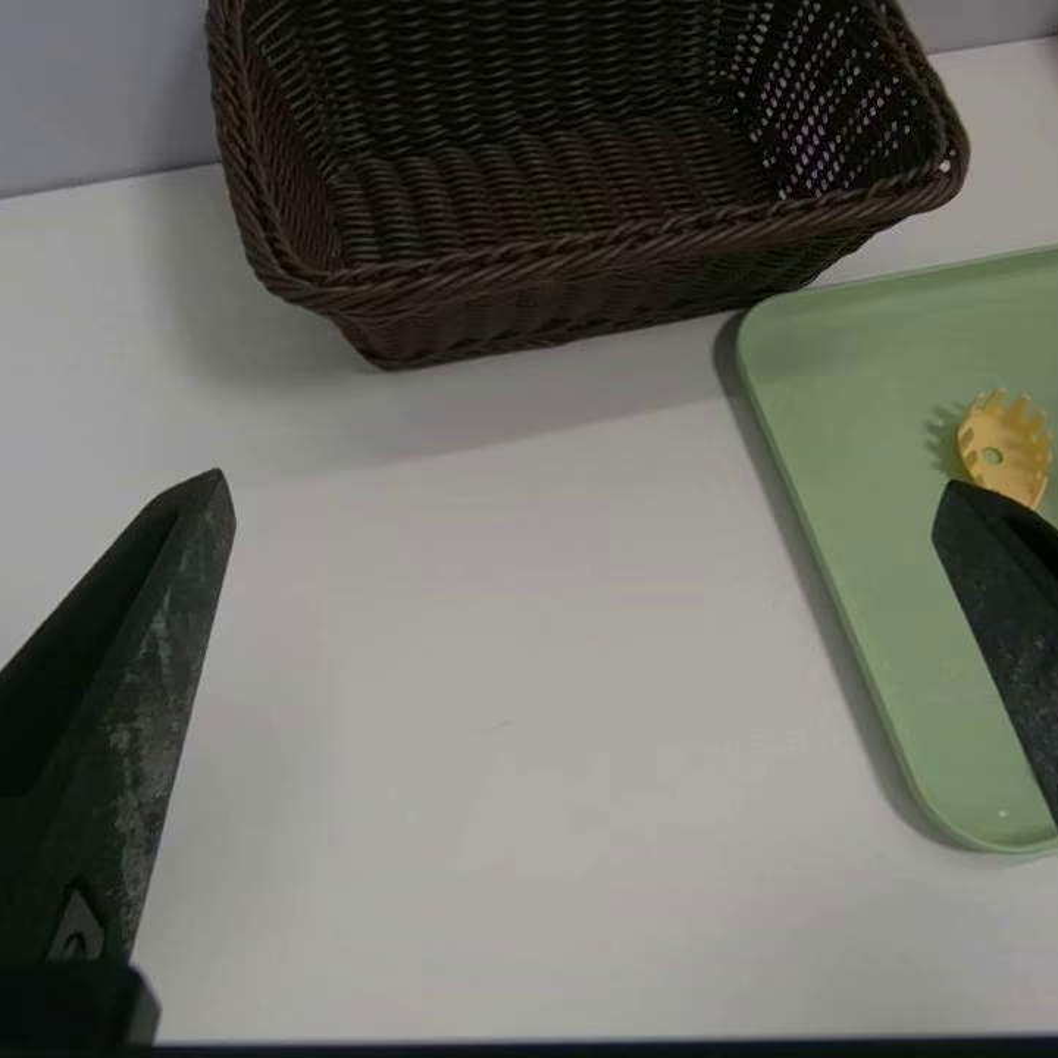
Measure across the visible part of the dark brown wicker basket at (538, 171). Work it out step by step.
True span ~ 29.0 cm
Opposite edges: (228, 184), (958, 184)
Apparent span = 958 - 228 = 730 px
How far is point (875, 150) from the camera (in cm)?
43.0
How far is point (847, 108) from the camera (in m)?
0.444
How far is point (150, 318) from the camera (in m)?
0.471
